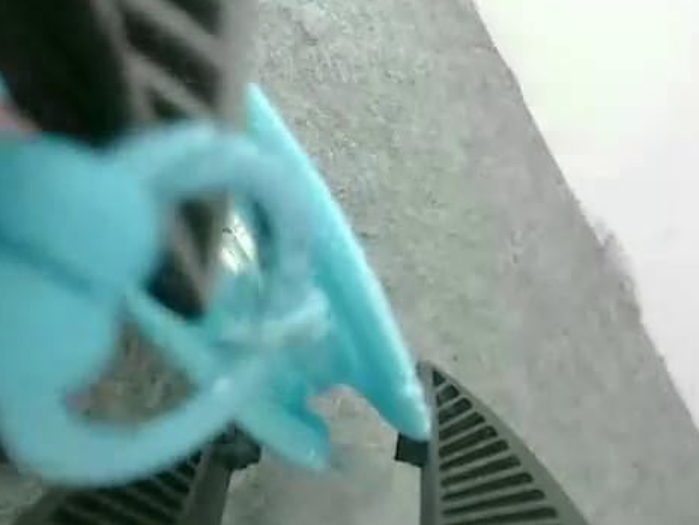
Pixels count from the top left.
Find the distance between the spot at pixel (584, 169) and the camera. About 44.9 centimeters.
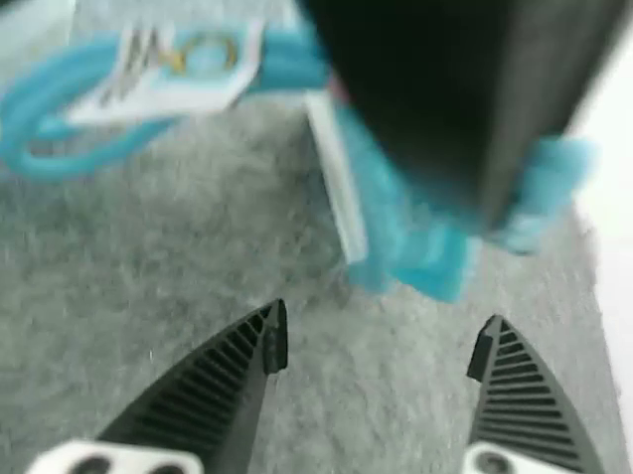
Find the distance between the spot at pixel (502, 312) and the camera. About 34.0 centimeters.
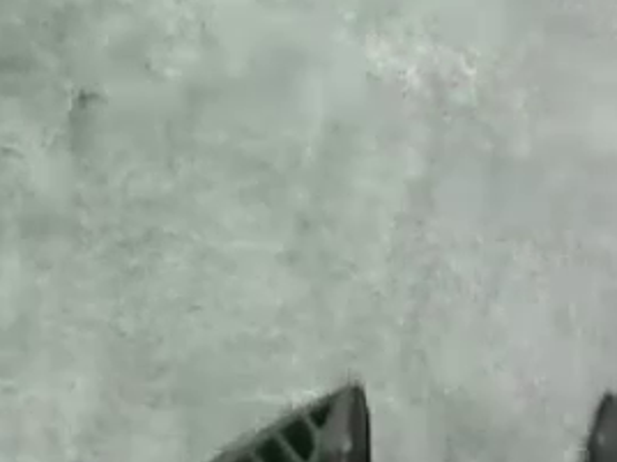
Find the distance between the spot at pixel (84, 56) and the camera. About 22.9 centimeters.
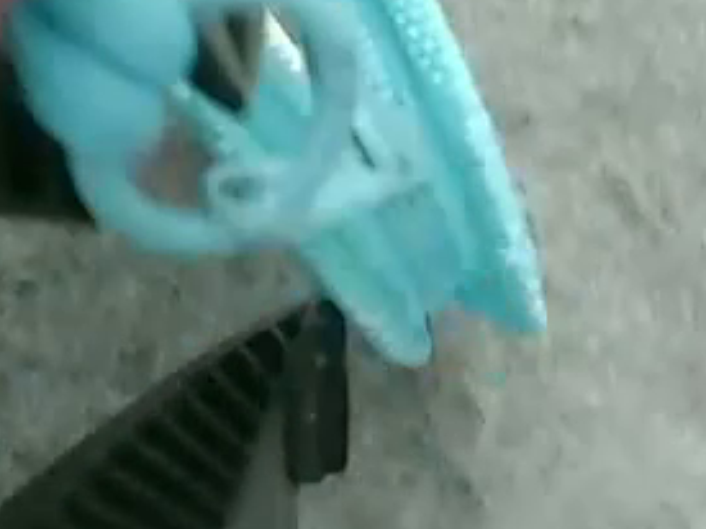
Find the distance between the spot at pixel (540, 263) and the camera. About 32.3 centimeters.
